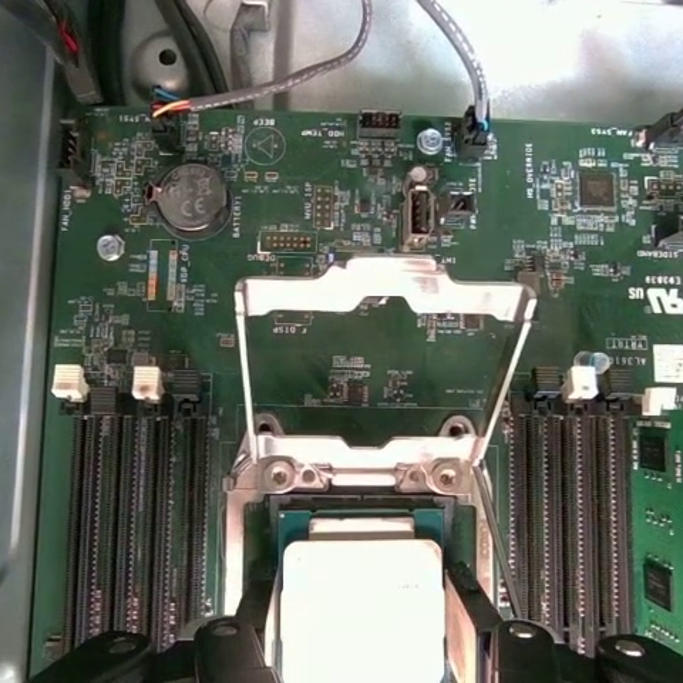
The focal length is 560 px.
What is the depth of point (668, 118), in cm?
16.6
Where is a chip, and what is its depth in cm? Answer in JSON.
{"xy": [658, 575], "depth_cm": 14.4}
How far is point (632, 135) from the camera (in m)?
0.175
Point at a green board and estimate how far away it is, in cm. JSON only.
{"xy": [572, 199], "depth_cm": 17.2}
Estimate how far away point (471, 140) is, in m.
0.160
